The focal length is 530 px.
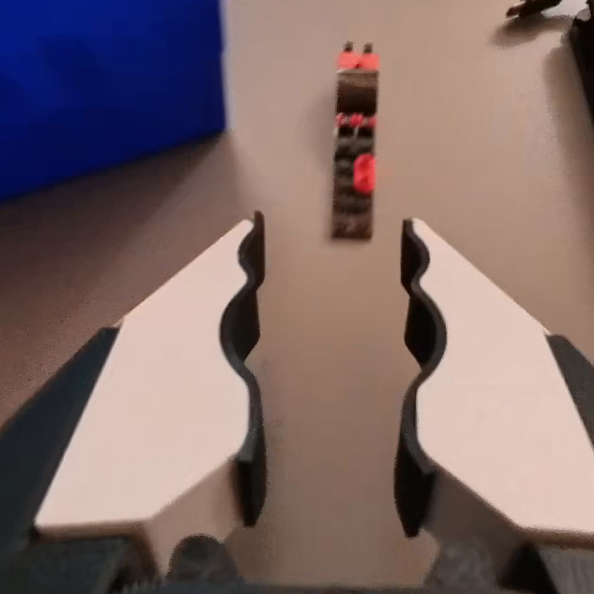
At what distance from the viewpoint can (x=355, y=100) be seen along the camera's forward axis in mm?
201

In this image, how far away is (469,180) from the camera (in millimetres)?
208

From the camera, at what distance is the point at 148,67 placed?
0.157 meters

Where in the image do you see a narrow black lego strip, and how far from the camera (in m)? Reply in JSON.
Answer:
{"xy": [355, 147], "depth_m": 0.205}

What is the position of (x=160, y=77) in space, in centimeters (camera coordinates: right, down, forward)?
(-4.2, -6.9, 16.3)

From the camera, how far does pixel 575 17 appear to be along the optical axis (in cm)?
21.9

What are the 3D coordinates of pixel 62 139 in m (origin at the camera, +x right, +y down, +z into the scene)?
(-0.077, -0.054, 0.180)

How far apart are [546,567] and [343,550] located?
0.419 feet

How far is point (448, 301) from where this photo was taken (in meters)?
0.098

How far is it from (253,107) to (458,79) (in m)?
0.090

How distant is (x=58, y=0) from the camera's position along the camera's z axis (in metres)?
0.123

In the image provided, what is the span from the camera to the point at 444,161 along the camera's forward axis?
210 millimetres

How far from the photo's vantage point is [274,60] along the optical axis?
22.4cm
